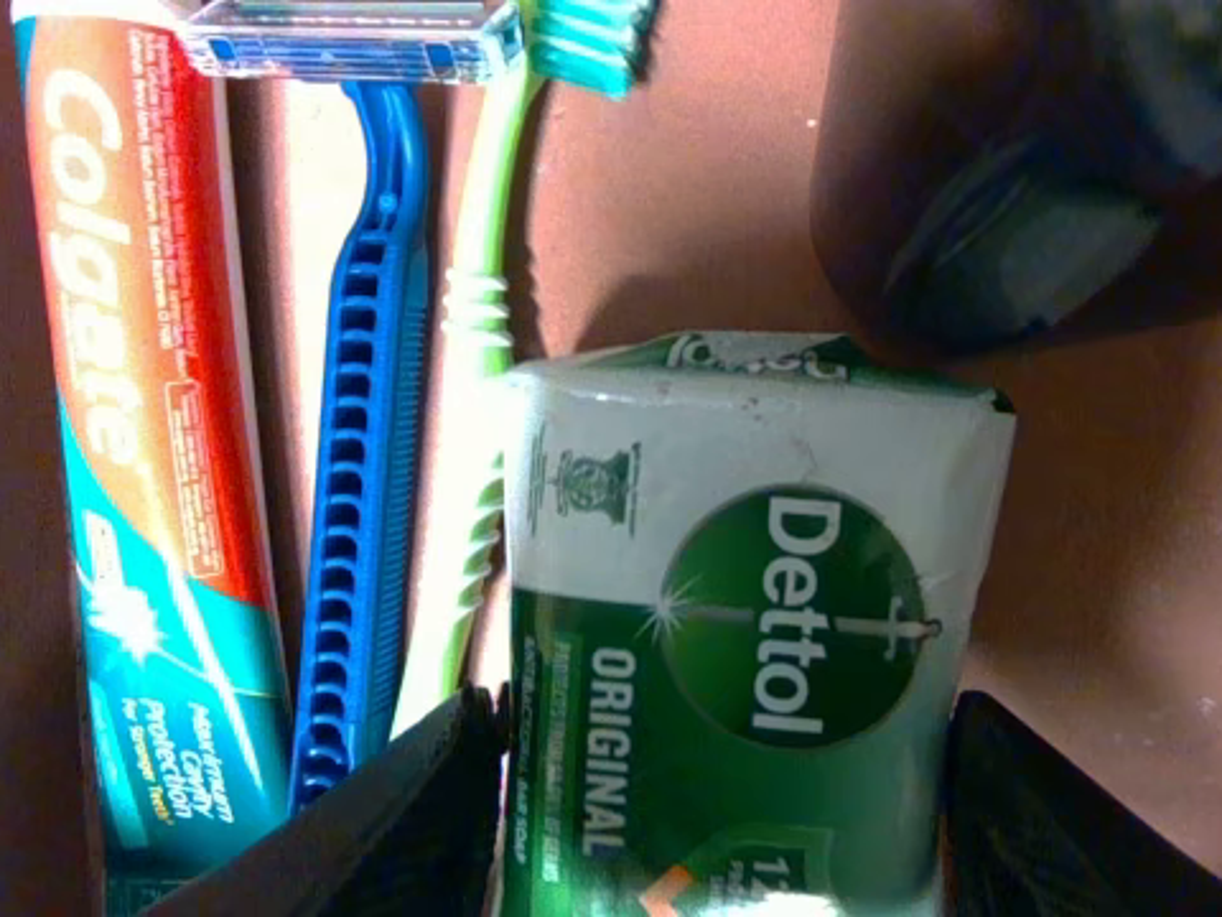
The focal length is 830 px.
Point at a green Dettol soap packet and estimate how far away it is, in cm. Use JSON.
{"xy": [754, 482], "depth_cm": 7.8}
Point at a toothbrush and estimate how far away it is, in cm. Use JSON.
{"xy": [571, 47], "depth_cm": 10.1}
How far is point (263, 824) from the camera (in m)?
0.117
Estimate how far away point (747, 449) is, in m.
0.078
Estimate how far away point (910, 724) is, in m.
0.082
